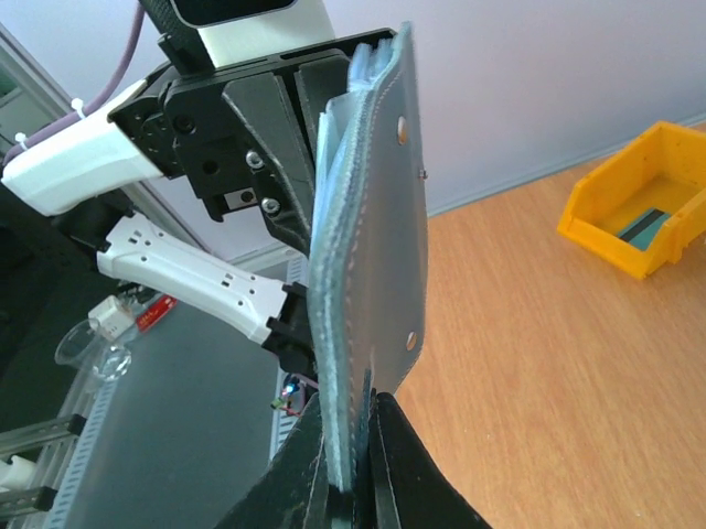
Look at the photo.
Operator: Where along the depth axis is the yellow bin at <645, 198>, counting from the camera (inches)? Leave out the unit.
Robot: 22.1
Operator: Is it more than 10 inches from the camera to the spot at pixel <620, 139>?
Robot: yep
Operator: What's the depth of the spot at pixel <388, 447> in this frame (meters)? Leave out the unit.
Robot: 0.066
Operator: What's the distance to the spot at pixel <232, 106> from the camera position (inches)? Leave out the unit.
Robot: 5.8
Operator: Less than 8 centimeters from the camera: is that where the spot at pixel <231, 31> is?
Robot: nope
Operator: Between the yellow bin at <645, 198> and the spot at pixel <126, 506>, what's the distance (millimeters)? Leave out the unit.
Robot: 809
